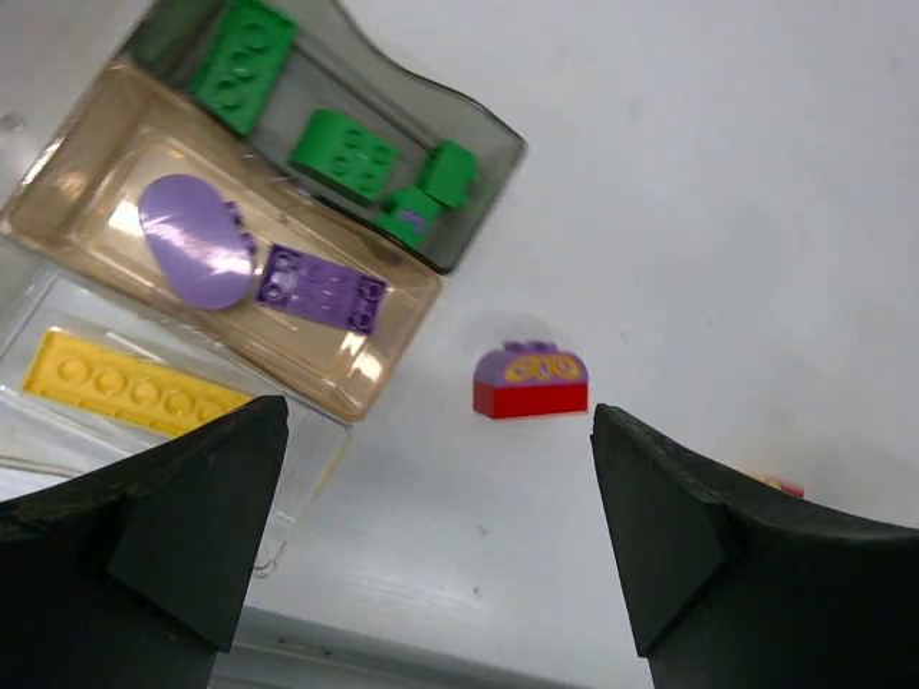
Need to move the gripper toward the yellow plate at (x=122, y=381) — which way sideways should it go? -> Left
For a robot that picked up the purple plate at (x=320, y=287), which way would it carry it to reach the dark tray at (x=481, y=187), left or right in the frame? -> Right
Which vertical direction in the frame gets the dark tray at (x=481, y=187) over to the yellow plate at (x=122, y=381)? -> Down
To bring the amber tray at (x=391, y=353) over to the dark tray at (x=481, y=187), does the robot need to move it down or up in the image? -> Up
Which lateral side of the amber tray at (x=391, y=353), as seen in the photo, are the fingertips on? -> Right
